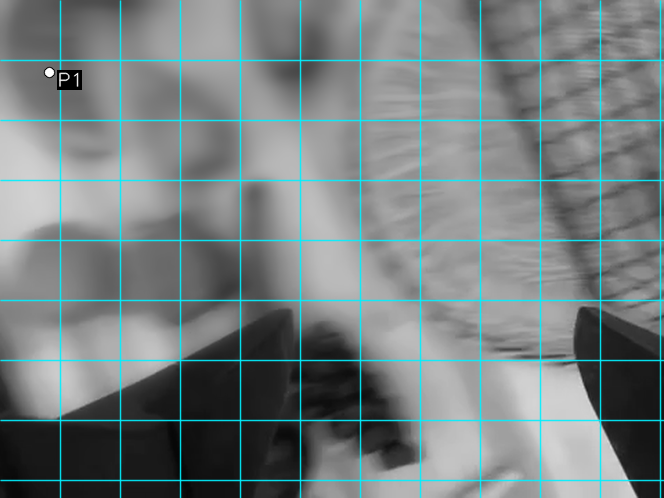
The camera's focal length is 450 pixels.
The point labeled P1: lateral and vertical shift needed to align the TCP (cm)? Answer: left 30.3; up 6.5
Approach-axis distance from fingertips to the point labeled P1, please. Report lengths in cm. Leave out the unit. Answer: 31.0
